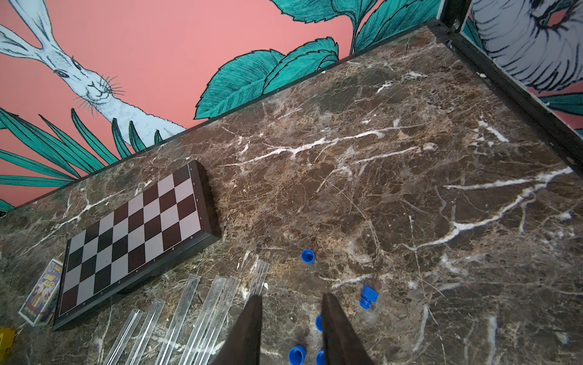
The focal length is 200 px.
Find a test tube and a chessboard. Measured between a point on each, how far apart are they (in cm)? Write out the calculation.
Test tube: pixel (134, 317), depth ≈ 30.2 cm
Chessboard: pixel (162, 227), depth ≈ 32.0 cm
Offset in the image plane ≈ 12.5 cm
Depth offset = 32.0 − 30.2 = 1.8 cm
Straight-line distance = √(offset in the image plane² + depth offset²) = √(12.5² + 1.8²) = 12.6 cm
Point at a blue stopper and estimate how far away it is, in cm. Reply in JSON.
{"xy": [369, 295], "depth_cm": 21.6}
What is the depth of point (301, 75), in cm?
44.3
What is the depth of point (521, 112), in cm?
26.3
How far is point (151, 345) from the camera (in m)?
0.28
